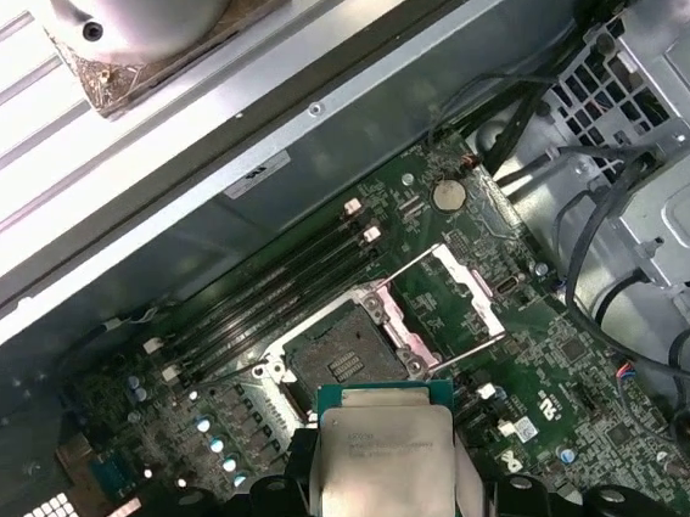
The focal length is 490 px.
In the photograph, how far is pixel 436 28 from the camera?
16.0cm

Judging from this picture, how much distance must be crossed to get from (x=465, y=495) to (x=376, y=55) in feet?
0.454

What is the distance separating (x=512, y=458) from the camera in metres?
0.291

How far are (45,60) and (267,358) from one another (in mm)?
276

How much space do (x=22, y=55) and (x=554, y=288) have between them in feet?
1.341

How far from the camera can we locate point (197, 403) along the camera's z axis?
0.304 m

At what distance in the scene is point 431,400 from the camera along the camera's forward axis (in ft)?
0.541

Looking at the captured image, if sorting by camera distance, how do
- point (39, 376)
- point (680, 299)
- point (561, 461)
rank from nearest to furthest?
1. point (39, 376)
2. point (561, 461)
3. point (680, 299)

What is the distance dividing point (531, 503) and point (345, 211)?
21.6 cm

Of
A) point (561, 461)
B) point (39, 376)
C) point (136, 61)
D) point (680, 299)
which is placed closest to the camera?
point (39, 376)

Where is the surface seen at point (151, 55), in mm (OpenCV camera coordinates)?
(-131, -138, 331)

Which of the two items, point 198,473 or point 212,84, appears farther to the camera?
point 212,84

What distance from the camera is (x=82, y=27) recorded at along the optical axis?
313 mm

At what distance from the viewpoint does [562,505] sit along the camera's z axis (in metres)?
0.108

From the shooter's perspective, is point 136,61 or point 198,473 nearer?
point 198,473

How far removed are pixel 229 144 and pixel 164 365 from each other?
182 mm

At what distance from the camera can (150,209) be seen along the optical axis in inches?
6.34

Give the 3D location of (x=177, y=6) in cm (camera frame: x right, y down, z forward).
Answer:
(-10.6, -15.9, 30.7)

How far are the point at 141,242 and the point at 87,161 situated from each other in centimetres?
22.9

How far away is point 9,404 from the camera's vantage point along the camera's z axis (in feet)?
0.769

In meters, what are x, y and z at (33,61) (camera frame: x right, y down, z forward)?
(-0.229, -0.145, 0.360)

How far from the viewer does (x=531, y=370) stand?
294 mm

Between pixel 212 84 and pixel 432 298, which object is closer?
pixel 432 298
